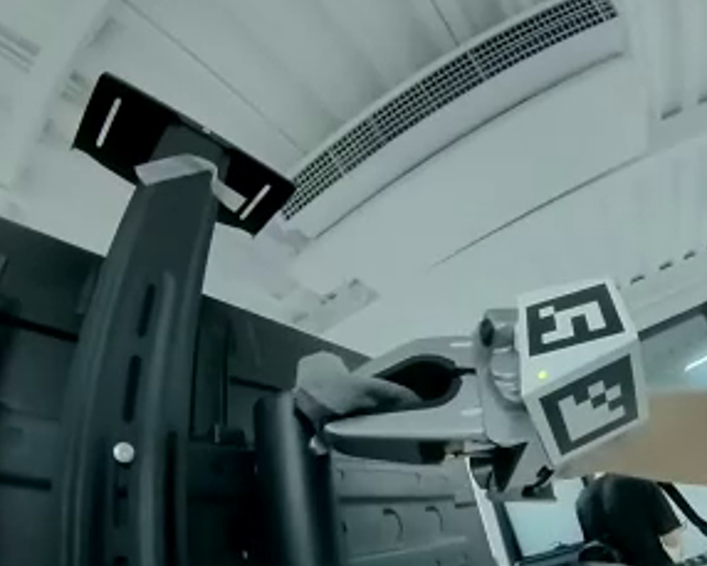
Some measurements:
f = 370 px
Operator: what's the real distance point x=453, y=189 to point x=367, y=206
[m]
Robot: about 0.356 m
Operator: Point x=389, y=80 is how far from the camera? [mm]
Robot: about 1477 mm
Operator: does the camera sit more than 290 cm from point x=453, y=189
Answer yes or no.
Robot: no
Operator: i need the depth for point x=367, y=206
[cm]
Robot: about 156.9 cm
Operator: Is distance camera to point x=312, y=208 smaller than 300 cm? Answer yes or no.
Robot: yes
